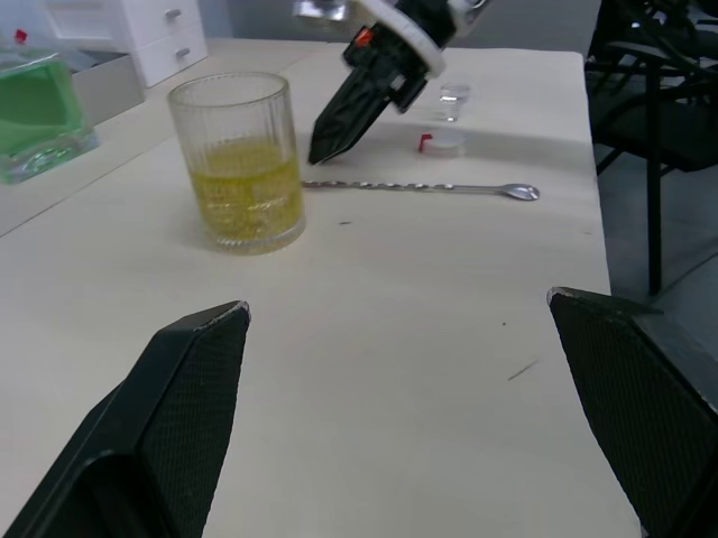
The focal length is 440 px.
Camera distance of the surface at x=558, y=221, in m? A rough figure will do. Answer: 0.30
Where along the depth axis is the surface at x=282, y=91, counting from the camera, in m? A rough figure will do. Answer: 0.25
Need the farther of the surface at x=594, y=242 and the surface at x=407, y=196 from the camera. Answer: surface at x=407, y=196
